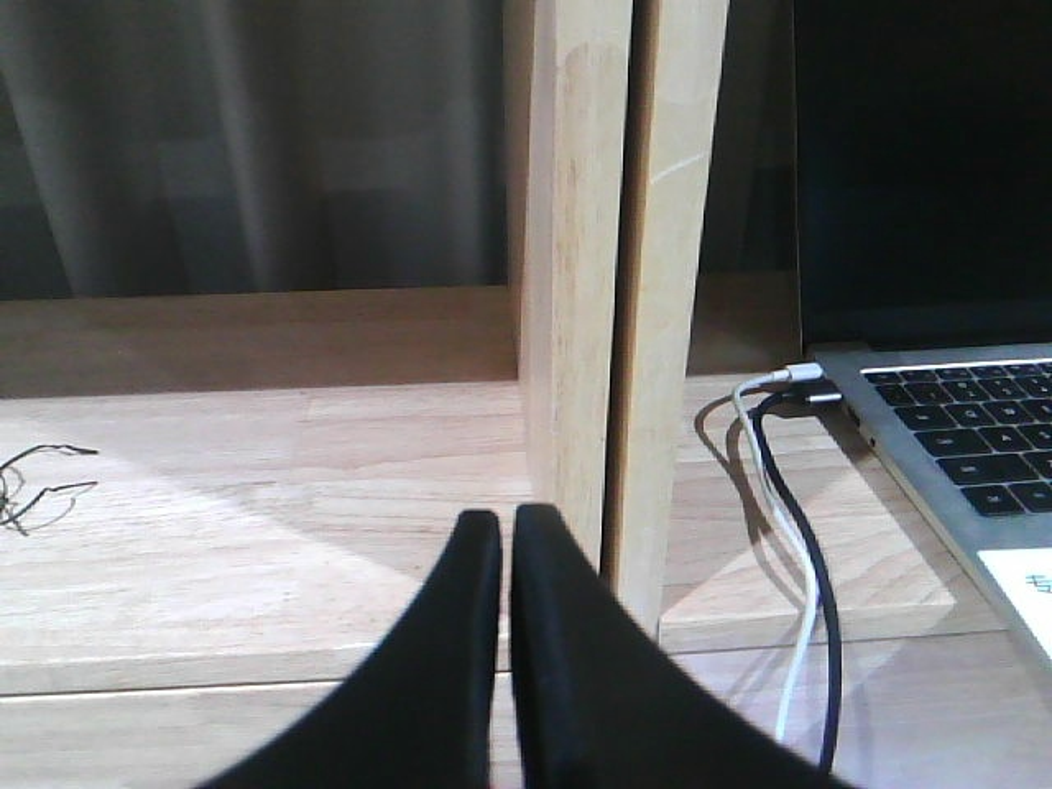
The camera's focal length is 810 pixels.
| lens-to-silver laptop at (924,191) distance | 443 mm. |
